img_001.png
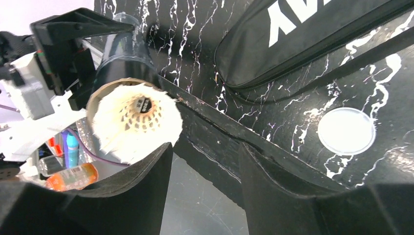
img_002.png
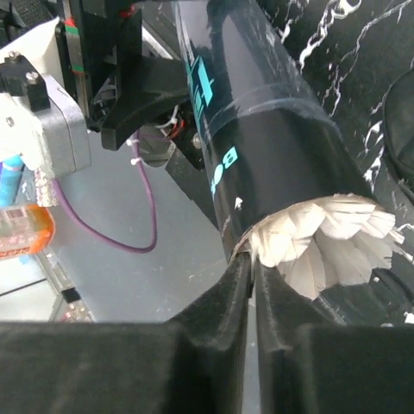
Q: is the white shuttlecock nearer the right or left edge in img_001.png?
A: left
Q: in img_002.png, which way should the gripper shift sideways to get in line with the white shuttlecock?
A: right
